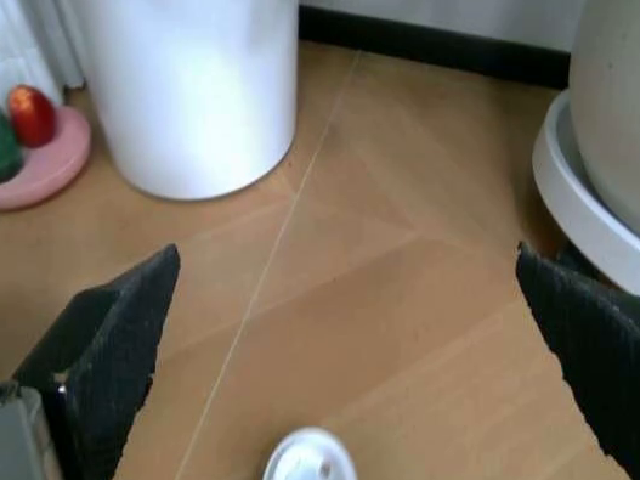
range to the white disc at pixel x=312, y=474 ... 41 centimetres.
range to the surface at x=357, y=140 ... 76 centimetres.
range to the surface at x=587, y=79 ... 52 centimetres.
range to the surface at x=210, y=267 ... 57 centimetres.
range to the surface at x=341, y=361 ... 50 centimetres.
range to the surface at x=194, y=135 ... 58 centimetres.
